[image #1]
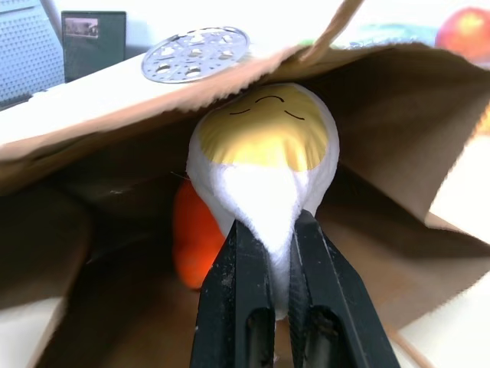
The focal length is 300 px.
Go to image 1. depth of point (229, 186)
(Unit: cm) Around 8.1 centimetres
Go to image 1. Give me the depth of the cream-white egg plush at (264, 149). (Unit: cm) Around 8.2 centimetres
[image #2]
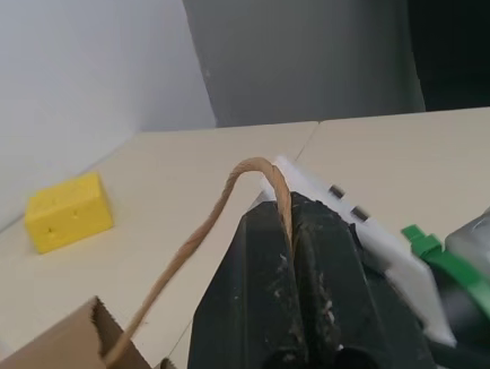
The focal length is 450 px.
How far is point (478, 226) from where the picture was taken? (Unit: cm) Around 18.8 centimetres
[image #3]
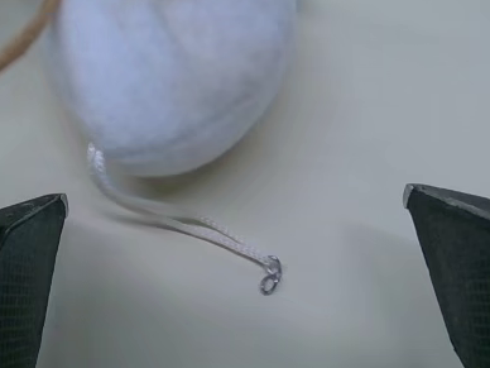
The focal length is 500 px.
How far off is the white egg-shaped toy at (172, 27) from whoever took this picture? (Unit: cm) Around 10.5 centimetres
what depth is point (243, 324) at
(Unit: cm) Around 11.3 centimetres
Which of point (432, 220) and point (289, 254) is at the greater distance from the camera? Point (289, 254)
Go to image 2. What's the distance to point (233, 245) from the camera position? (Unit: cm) Around 7.5 centimetres
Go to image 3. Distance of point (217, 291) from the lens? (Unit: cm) Around 11.5 centimetres
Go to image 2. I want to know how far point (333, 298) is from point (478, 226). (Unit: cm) Around 15.5 centimetres
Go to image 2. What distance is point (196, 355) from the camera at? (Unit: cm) Around 6.1 centimetres
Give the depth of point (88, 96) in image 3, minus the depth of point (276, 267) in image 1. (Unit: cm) 2.9 centimetres
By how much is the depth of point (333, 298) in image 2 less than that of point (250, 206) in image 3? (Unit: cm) 6.4 centimetres
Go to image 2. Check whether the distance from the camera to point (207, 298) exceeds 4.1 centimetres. Yes
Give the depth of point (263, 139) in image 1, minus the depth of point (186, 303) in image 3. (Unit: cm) -2.8 centimetres
